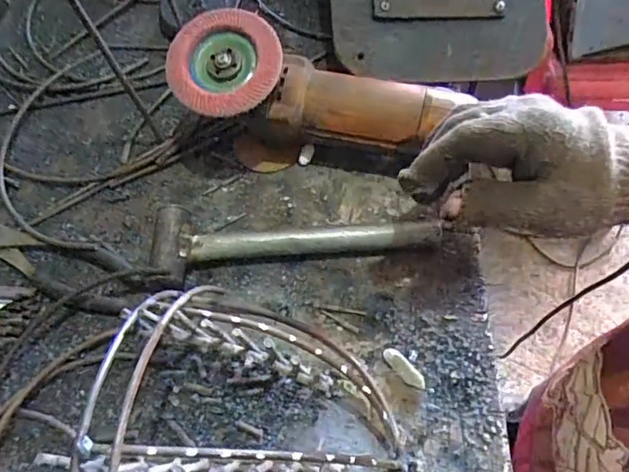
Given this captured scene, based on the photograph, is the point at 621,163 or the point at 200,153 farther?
the point at 200,153

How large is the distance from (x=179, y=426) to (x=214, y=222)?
0.178 m

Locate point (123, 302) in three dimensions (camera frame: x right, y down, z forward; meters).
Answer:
(-0.160, 0.056, 0.426)

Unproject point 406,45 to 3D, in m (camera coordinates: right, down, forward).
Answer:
(0.092, -0.190, 0.506)

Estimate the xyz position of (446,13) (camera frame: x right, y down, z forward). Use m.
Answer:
(0.131, -0.221, 0.503)

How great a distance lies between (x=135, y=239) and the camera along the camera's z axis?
0.460m

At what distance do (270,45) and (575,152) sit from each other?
0.247 metres

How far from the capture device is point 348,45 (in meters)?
0.497

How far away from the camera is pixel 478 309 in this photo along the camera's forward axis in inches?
15.89

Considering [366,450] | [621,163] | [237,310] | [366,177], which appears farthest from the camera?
[366,177]

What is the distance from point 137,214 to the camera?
47.3 centimetres

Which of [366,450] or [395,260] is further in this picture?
[395,260]

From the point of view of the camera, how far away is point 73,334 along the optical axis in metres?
0.423

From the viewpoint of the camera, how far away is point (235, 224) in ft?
1.518

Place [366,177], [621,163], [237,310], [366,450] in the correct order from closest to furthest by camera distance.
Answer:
[621,163], [366,450], [237,310], [366,177]

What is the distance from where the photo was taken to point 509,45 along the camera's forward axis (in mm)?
502

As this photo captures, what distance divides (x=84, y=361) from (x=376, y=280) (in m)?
0.247

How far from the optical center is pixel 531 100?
312mm

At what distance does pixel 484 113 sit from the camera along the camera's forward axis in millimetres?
312

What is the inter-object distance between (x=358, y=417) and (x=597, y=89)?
1358 mm

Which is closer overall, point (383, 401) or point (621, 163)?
point (621, 163)

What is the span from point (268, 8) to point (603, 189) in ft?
1.410

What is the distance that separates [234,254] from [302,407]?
0.445ft
